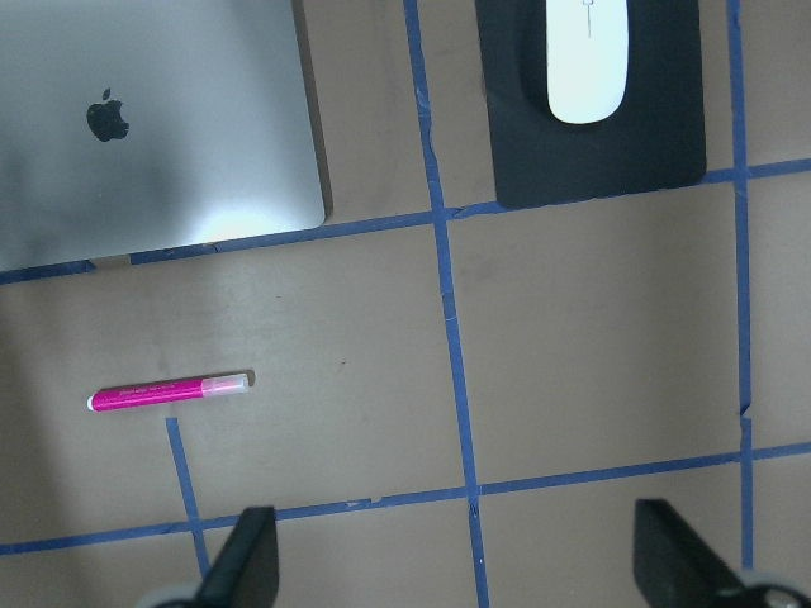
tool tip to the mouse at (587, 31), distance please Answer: 373 millimeters from the fingertips.
